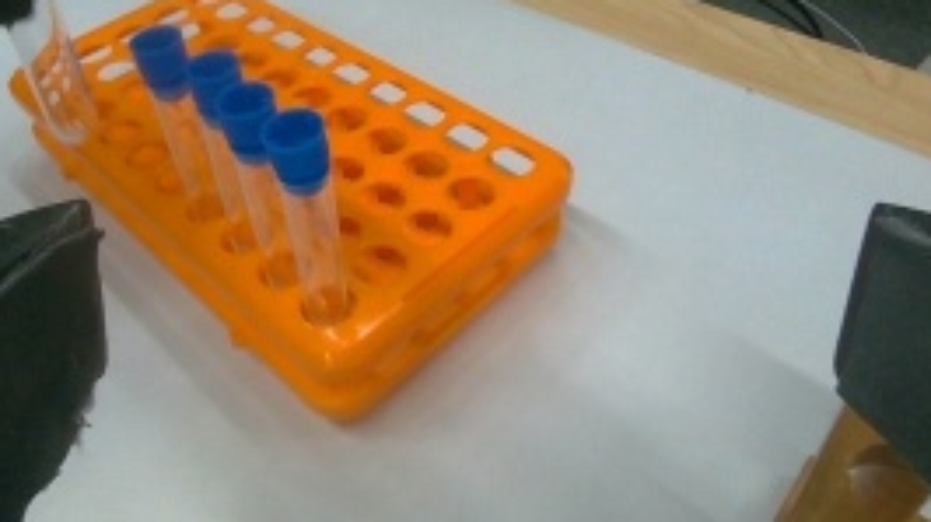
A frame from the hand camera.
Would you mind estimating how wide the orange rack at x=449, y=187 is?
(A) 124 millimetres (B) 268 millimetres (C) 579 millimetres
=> A
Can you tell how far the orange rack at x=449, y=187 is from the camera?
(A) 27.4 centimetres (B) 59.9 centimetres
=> A
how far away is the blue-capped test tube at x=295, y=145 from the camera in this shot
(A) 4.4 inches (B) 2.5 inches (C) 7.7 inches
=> C
